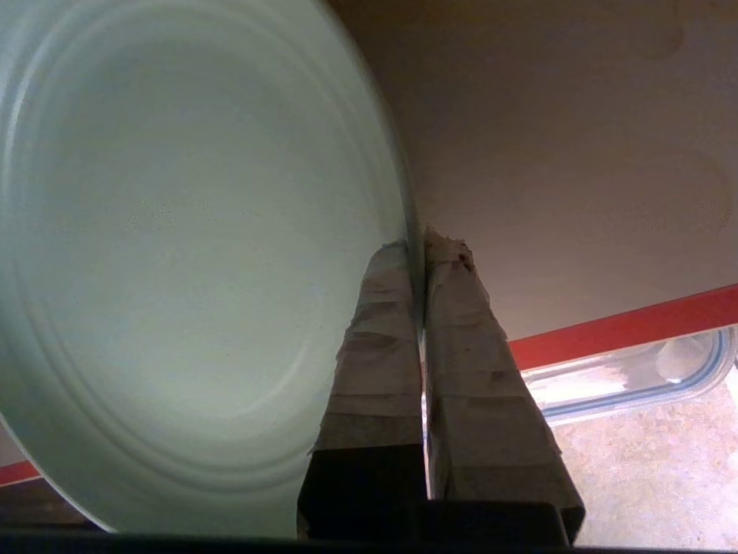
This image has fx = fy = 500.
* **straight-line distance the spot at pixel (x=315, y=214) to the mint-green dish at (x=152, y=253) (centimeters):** 7.6
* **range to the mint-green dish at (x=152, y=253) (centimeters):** 19.6
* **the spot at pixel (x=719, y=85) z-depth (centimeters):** 11.9
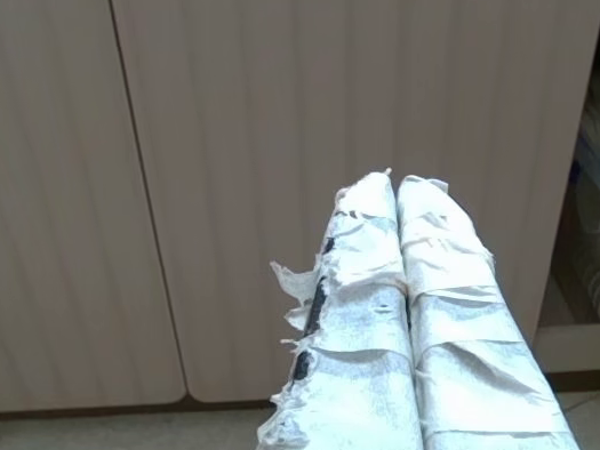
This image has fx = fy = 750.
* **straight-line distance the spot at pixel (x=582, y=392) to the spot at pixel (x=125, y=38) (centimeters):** 73.6
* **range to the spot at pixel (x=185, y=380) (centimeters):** 91.3
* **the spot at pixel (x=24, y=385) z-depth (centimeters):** 90.8
